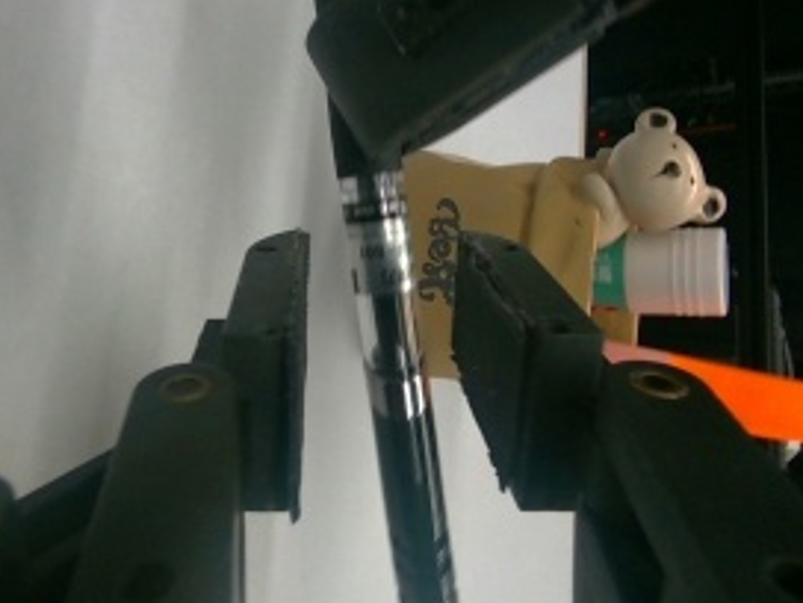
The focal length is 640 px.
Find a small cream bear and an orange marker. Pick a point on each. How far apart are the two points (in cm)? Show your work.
Small cream bear: pixel (648, 190), depth ≈ 17.0 cm
Orange marker: pixel (783, 409), depth ≈ 16.0 cm
Difference in the image plane ≈ 6.3 cm
Depth difference = 17.0 - 16.0 = 1.0 cm
Distance = √(difference in the image plane² + depth difference²) = √(6.3² + 1.0²) = 6.4 cm
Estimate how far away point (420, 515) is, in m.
0.11
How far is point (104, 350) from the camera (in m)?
0.14
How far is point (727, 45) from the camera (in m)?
1.33
